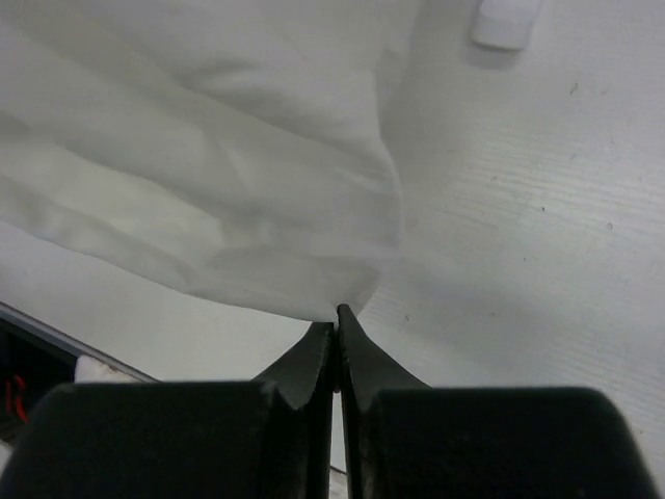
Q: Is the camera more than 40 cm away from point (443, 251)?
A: No
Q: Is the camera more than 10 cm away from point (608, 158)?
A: Yes
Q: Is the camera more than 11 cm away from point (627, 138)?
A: Yes
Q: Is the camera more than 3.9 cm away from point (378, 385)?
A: Yes
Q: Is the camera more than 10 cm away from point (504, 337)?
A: Yes
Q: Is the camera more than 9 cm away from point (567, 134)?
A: Yes
